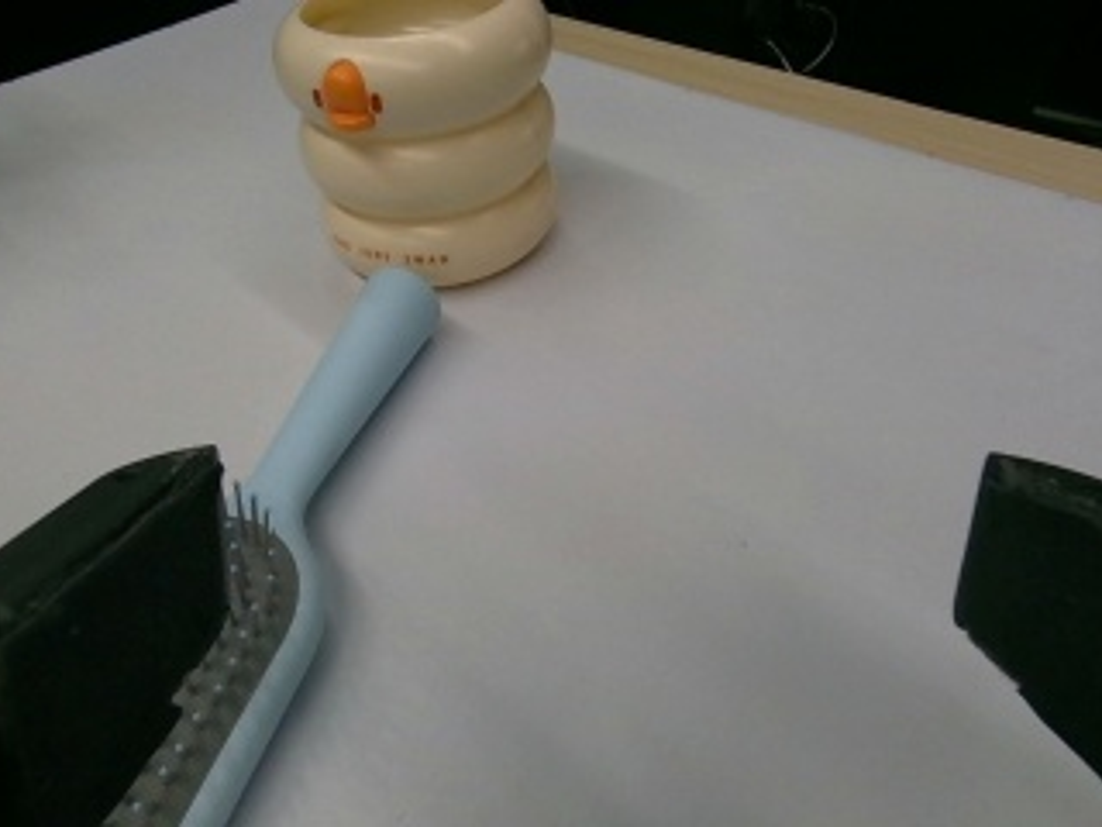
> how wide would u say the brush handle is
Around 0.9 in
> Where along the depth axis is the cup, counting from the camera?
Around 9.7 in
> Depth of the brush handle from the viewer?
Around 10.4 in
